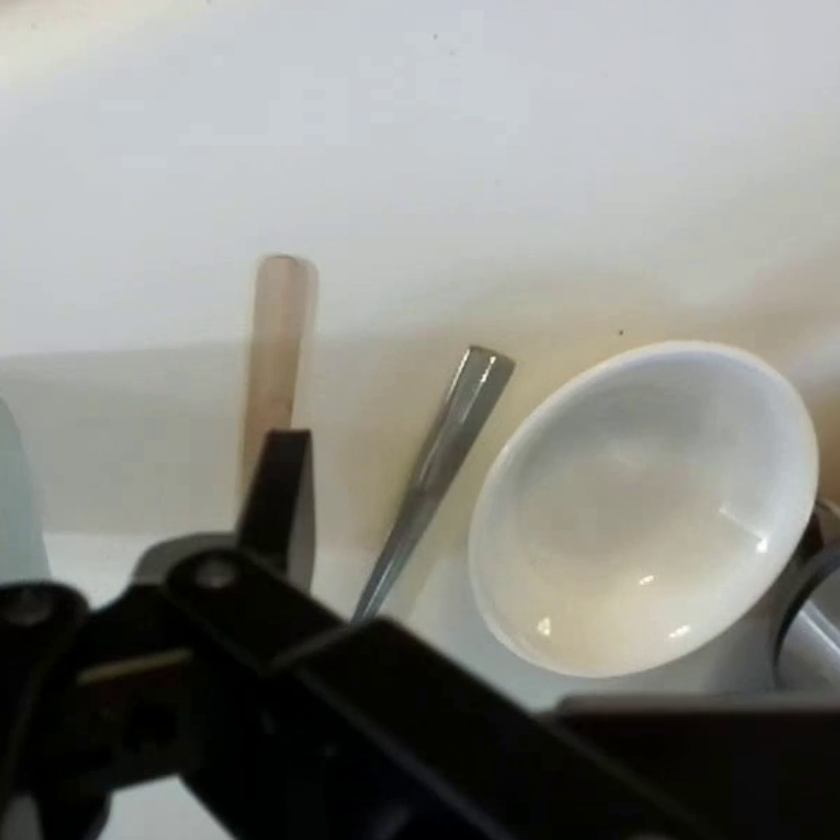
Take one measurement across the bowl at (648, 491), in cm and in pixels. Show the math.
Actual span ~ 14.1 cm
Edges: (506, 645), (777, 374)
Span in the image = sqrt((777 - 506)**2 + (645 - 374)**2) = 383 px
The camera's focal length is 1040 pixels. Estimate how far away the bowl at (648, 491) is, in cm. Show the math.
Distance from the camera = focal length * actual span / span in the image = 1040 * 14.1 / 383 = 38.3 cm
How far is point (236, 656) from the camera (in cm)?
10.1
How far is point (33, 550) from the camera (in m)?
0.23
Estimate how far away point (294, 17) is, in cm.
29.7
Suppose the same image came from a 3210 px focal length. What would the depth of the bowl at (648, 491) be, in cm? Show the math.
Distance from the camera = focal length * actual span / span in the image = 3210 * 14.1 / 383 = 118.2 cm
